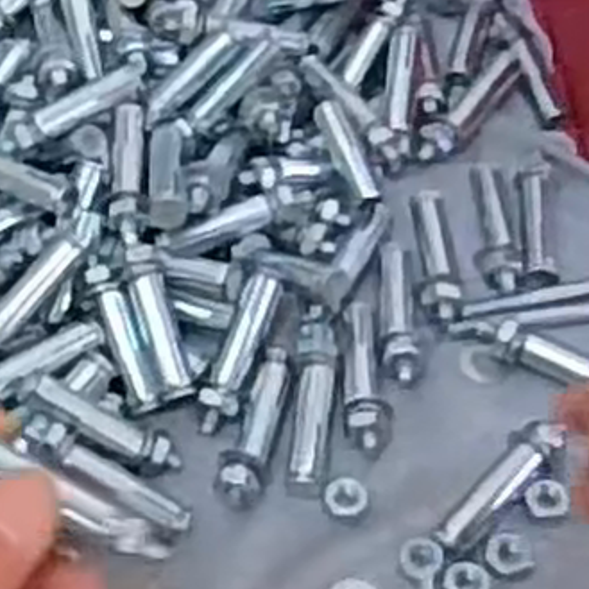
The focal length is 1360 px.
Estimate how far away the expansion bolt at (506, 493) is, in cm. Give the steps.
Edges: (556, 424), (443, 551)
Actual size ~ 5.1 cm
Size in the image = sqrt((556 - 443)**2 + (551 - 424)**2) = 170 px
Distance from the camera = focal length * actual size / size in the image = 1360 * 5.1 / 170 = 40.8 cm
